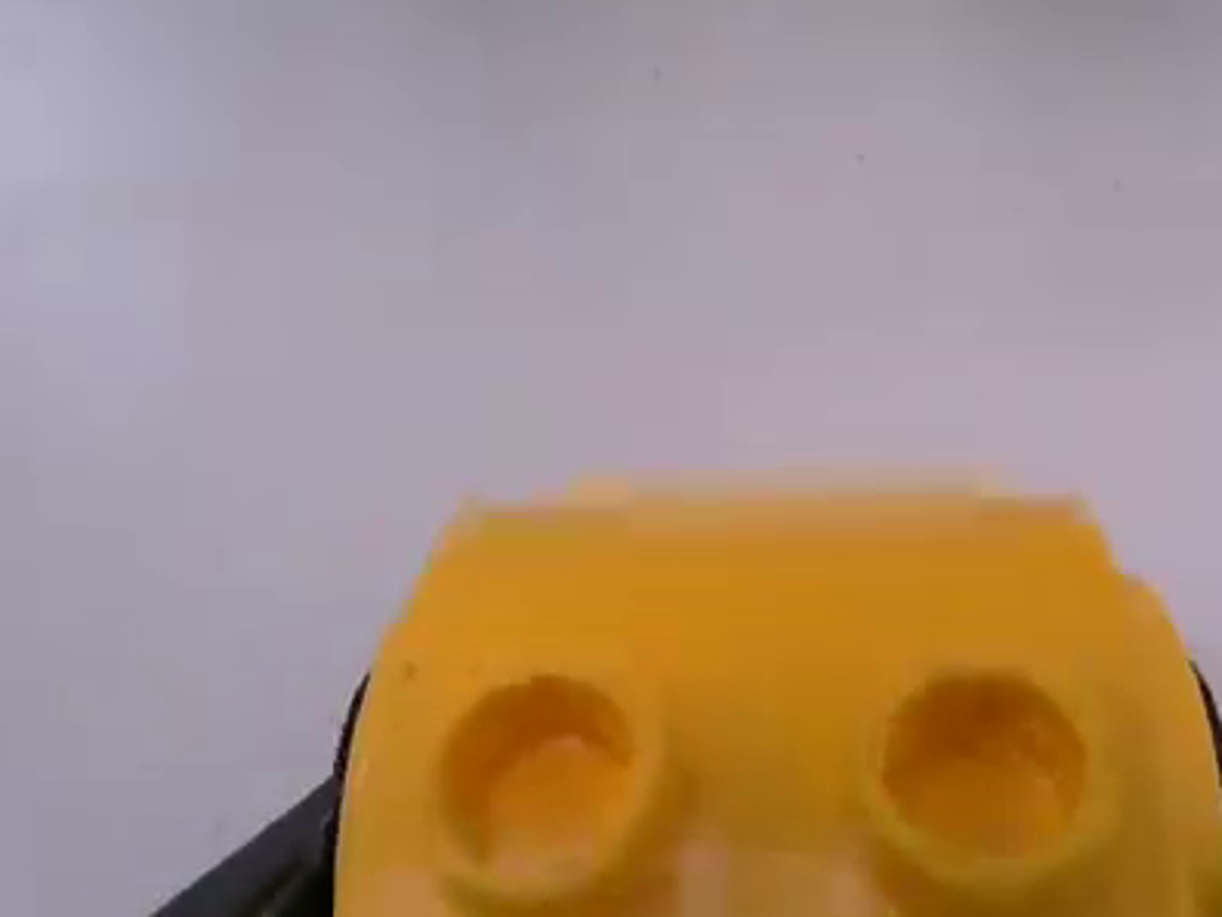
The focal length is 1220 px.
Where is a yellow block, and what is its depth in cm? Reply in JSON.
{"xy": [766, 807], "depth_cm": 7.3}
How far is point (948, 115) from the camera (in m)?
0.167
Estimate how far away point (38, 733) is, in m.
0.111
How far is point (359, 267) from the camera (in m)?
0.150
